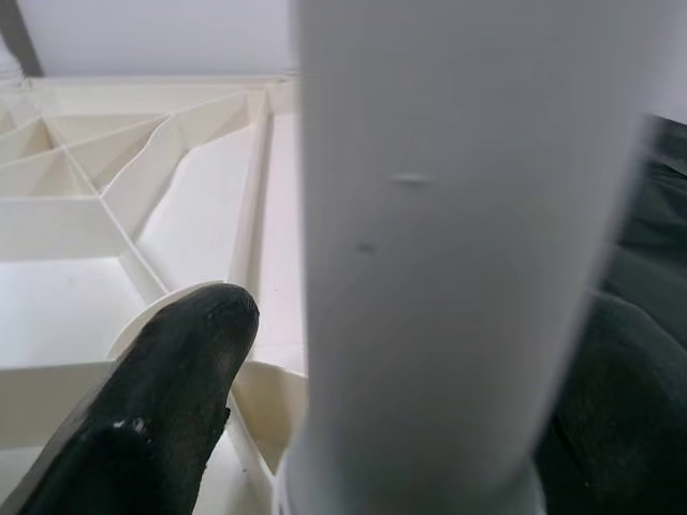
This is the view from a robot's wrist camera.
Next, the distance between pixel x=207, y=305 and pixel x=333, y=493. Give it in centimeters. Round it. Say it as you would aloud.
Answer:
Four centimetres
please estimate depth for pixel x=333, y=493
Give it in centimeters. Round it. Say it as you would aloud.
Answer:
Six centimetres
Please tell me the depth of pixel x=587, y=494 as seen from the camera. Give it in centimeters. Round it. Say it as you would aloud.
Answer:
Six centimetres
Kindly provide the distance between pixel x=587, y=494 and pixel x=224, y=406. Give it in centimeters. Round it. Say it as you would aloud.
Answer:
Six centimetres
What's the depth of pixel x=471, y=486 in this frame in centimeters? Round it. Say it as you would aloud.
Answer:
Six centimetres
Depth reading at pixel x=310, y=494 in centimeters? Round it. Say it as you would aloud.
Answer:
Seven centimetres
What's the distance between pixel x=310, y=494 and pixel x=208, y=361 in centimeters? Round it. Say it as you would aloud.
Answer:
Three centimetres
